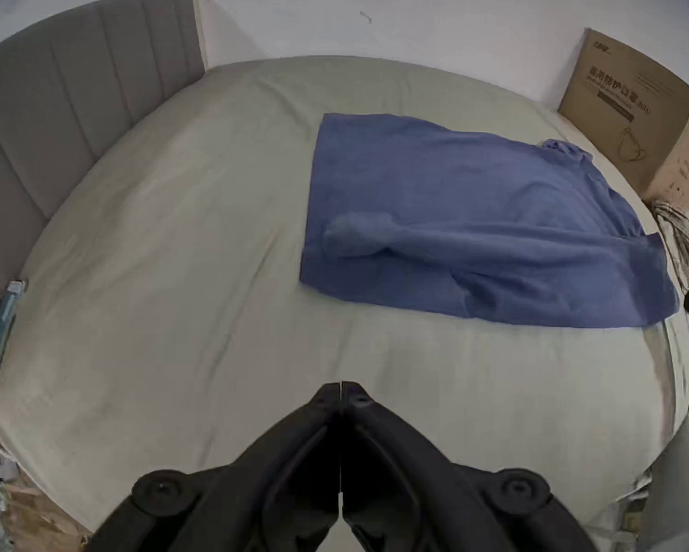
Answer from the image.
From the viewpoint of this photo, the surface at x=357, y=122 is 351 millimetres away.
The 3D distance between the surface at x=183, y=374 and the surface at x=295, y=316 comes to 91 millimetres.
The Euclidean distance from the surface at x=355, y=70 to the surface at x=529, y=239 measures 643 millimetres.
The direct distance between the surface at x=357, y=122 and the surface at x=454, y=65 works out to 774 millimetres.
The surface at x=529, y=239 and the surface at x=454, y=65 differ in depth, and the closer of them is the surface at x=529, y=239.
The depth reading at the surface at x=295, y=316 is 178 millimetres.
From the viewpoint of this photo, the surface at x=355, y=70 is 564 millimetres away.
